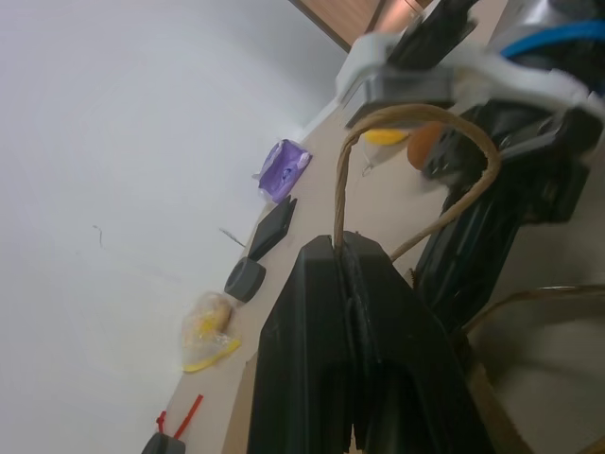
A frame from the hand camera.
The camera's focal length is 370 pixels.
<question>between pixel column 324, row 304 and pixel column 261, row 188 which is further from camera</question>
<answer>Pixel column 261, row 188</answer>
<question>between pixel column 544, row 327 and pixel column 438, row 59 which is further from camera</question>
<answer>Pixel column 544, row 327</answer>
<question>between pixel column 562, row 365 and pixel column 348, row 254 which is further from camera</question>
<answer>Pixel column 562, row 365</answer>
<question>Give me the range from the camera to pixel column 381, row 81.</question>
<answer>13.2 cm</answer>
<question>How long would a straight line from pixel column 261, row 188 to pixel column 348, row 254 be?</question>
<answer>67.8 cm</answer>
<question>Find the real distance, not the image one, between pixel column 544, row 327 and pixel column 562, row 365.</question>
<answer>1.9 cm</answer>
